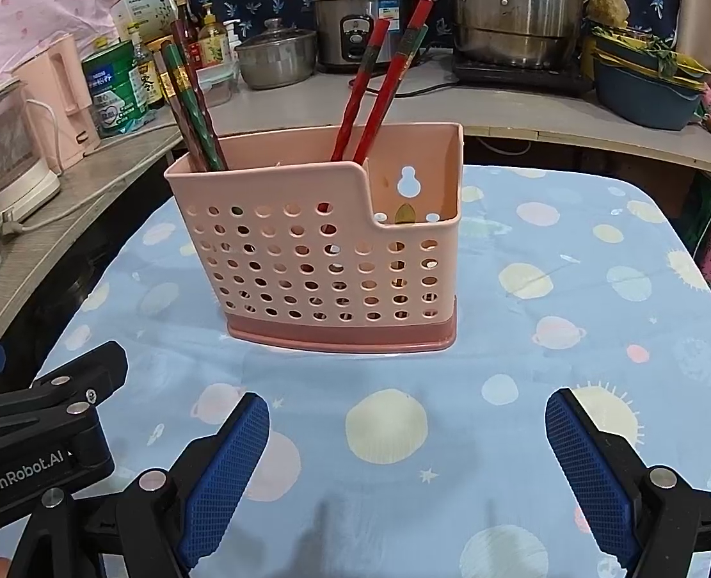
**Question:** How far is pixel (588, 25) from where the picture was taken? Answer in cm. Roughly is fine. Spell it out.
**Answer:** Sixty-two centimetres.

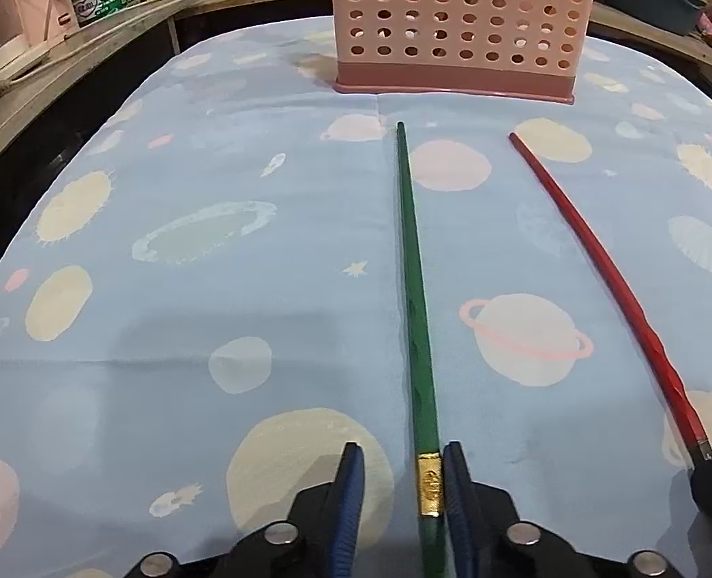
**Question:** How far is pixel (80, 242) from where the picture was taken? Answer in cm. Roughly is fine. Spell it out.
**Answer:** Twenty-one centimetres.

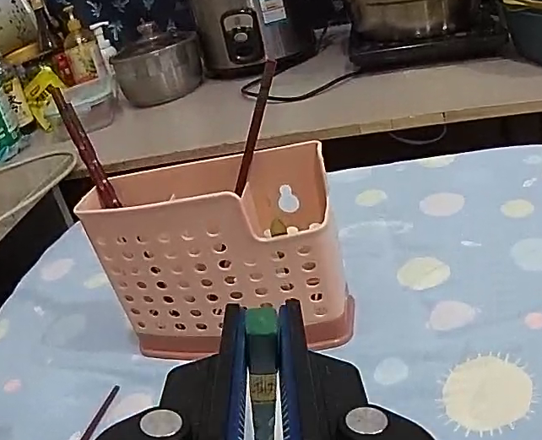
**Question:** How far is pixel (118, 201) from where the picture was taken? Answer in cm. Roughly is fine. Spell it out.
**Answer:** Forty-two centimetres.

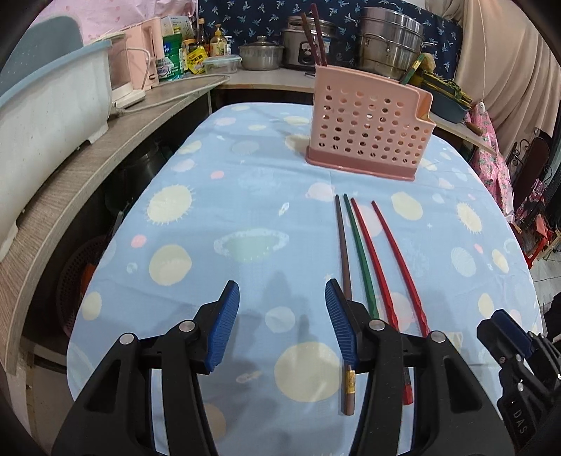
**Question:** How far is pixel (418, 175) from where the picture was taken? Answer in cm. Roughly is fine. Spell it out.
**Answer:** Thirty-one centimetres.

